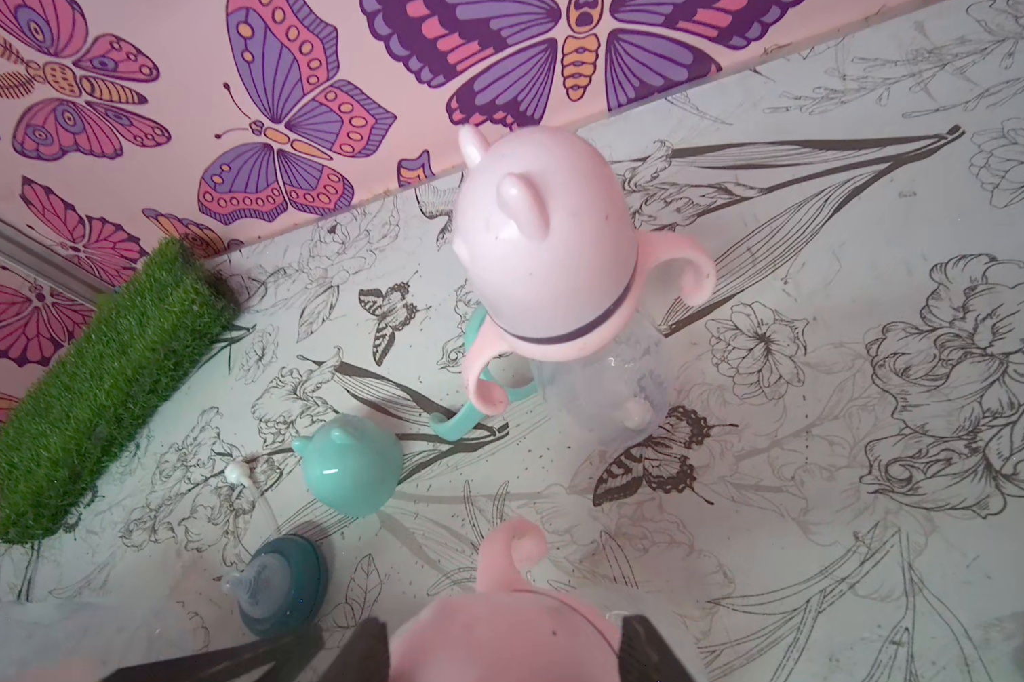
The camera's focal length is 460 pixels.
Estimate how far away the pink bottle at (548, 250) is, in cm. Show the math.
True size ≈ 8.3 cm
Opposite edges: (491, 145), (602, 349)
Apparent size = √((602 - 491)² + (349 - 145)²) = 232 px
Depth = focal length · true size / apparent size = 460 · 8.3 / 232 = 16.5 cm
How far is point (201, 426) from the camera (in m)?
0.471
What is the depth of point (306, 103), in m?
0.465
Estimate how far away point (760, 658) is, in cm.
21.9
